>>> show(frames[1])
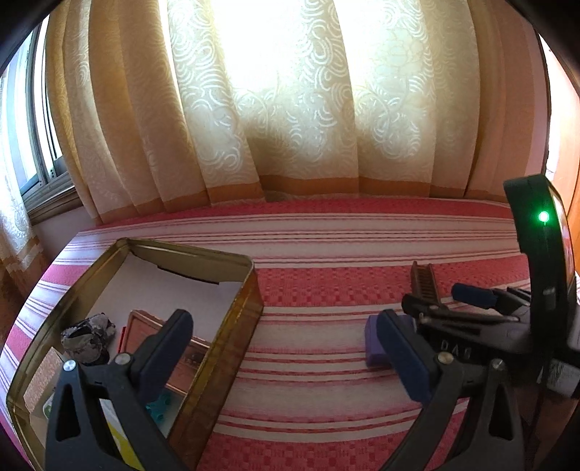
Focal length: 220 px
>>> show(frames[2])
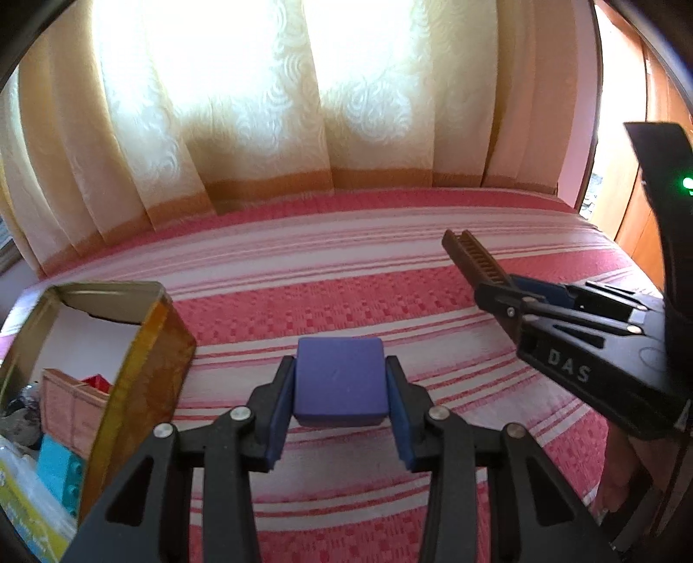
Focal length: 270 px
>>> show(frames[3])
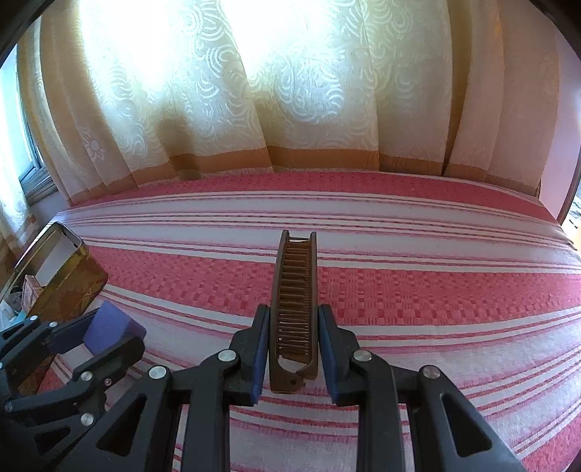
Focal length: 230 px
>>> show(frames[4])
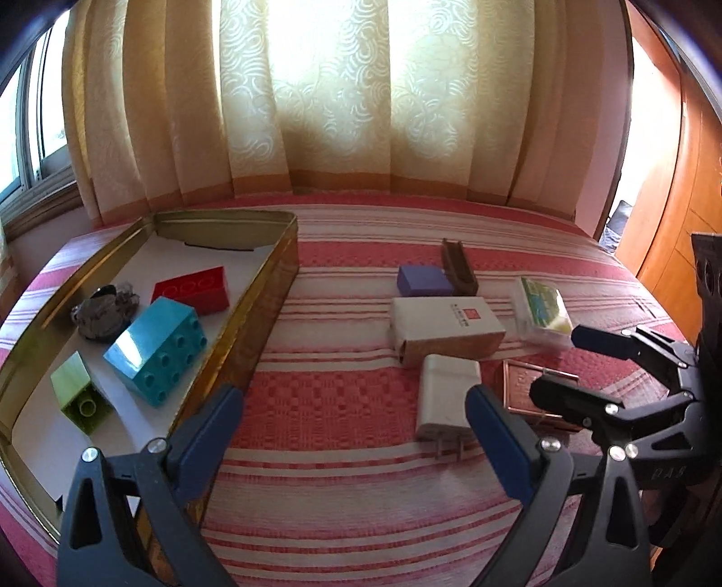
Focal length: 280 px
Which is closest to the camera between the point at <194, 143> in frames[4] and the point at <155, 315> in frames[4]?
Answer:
The point at <155, 315> in frames[4]
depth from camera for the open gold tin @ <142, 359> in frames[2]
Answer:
108 millimetres
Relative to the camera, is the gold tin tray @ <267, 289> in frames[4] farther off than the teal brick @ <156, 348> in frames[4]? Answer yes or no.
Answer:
Yes
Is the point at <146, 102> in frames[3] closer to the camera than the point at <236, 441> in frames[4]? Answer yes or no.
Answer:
No
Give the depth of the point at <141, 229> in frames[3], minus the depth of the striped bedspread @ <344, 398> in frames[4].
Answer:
98 millimetres
